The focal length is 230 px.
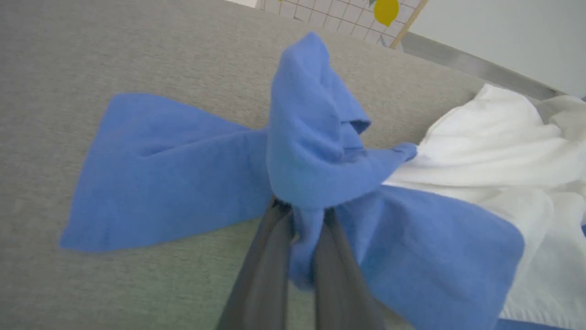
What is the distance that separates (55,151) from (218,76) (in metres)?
0.118

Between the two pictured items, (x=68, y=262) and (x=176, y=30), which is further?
(x=176, y=30)

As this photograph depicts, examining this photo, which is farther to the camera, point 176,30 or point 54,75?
point 176,30

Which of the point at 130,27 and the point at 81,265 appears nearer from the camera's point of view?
the point at 81,265

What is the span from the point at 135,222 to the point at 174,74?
11.4 cm

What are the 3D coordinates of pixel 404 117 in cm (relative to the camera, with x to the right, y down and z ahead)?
(11.0, -3.8, 21.8)

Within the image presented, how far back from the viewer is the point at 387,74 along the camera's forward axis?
0.250 meters

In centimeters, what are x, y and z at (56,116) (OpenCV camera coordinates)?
(-15.6, -2.7, 14.2)

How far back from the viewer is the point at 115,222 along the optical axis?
122mm

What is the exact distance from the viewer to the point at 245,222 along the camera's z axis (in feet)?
0.461

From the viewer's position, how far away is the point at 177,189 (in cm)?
13.4

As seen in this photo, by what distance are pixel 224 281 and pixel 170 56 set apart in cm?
17.7

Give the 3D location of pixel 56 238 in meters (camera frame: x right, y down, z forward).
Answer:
(-0.125, 0.043, 0.113)

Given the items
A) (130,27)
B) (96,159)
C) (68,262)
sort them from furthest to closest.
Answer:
(130,27)
(96,159)
(68,262)

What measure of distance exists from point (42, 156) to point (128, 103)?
58 mm

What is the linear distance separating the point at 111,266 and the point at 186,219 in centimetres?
4.2

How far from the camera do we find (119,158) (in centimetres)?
13.3

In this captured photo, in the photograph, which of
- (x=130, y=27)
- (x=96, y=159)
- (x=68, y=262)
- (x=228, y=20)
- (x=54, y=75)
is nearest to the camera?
(x=68, y=262)

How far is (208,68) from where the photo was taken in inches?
7.40

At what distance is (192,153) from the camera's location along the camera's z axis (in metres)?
0.140

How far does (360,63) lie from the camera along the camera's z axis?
0.813ft

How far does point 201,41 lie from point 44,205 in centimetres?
16.6

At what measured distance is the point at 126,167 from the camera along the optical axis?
0.132 m
